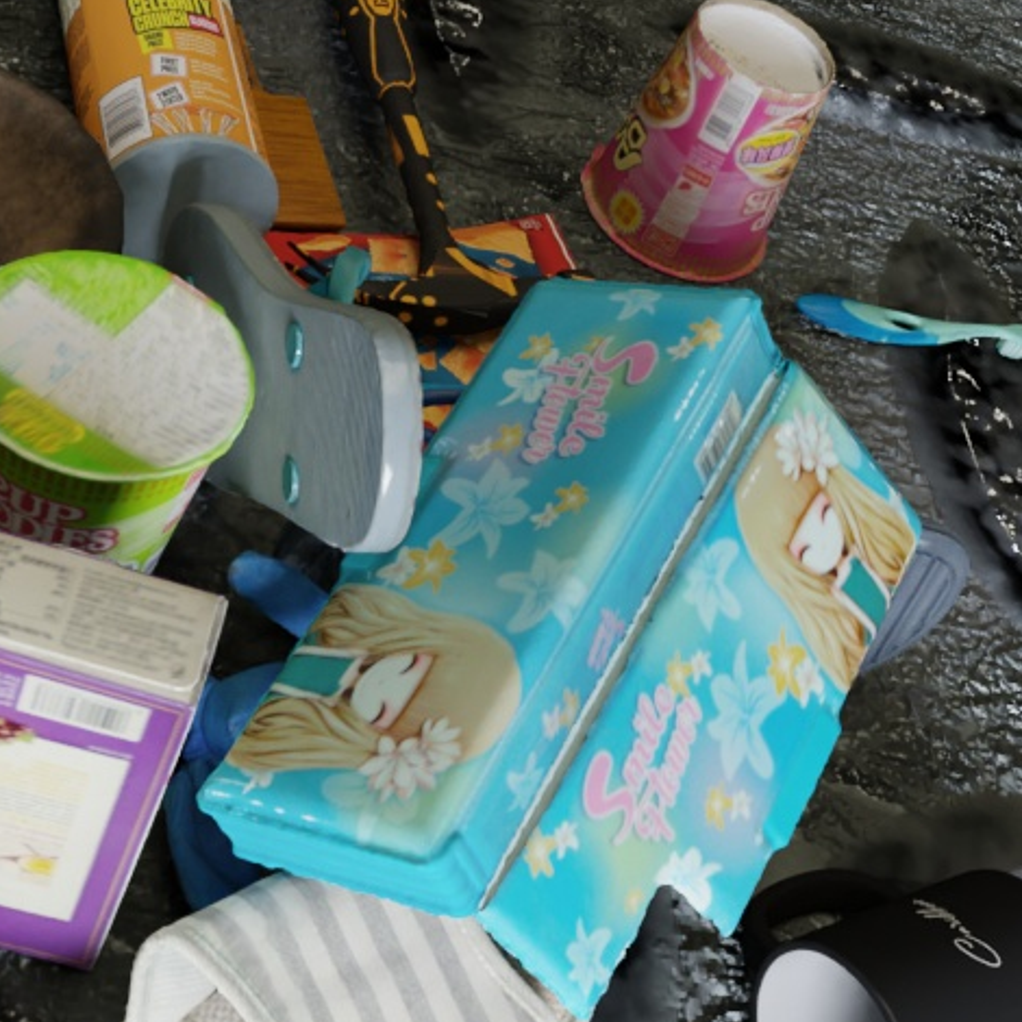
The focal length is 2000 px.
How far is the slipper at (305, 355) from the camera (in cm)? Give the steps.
Edges: (185, 207), (392, 548)
Actual size parallel to the image plane ~ 13.7 cm
Size in pixels = sqrt((392 - 185)**2 + (548 - 207)**2) = 399 px
Depth = focal length * actual size / size in pixels = 2000 * 13.7 / 399 = 68.7 cm
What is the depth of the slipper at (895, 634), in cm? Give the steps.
Edges: (236, 594), (966, 568)
Actual size parallel to the image plane ~ 27.6 cm
Size in pixels = sqrt((966 - 236)**2 + (594 - 568)**2) = 730 px
Depth = focal length * actual size / size in pixels = 2000 * 27.6 / 730 = 75.6 cm
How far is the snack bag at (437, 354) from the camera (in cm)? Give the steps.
Edges: (270, 230), (438, 429)
Actual size parallel to the image plane ~ 10.8 cm
Size in pixels = sqrt((438 - 270)**2 + (429 - 230)**2) = 260 px
Depth = focal length * actual size / size in pixels = 2000 * 10.8 / 260 = 83.1 cm
